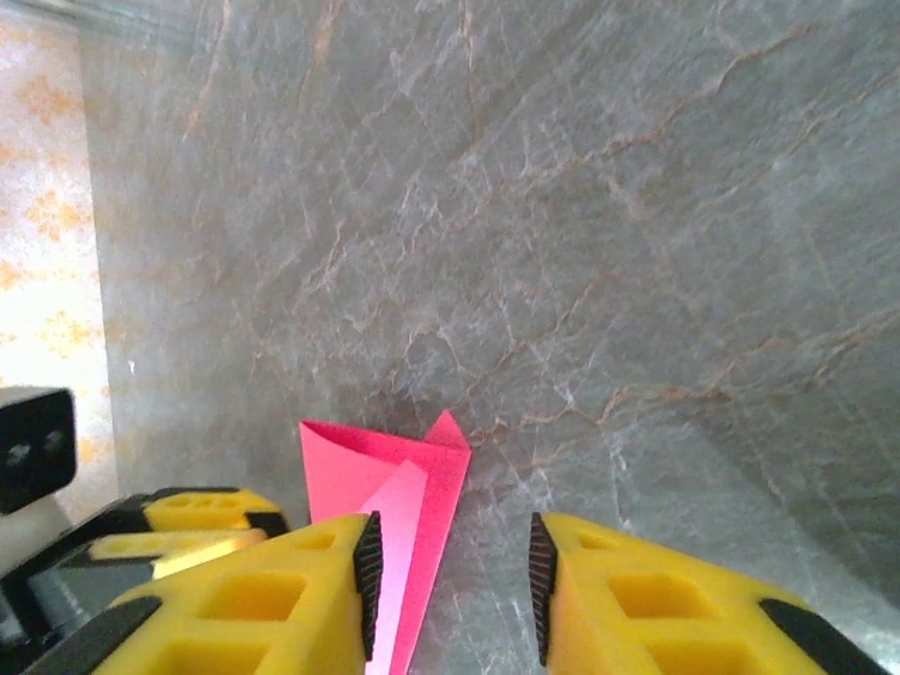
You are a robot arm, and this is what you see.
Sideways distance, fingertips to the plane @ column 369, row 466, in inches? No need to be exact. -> left by 1 in
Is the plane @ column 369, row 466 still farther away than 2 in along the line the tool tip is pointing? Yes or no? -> yes
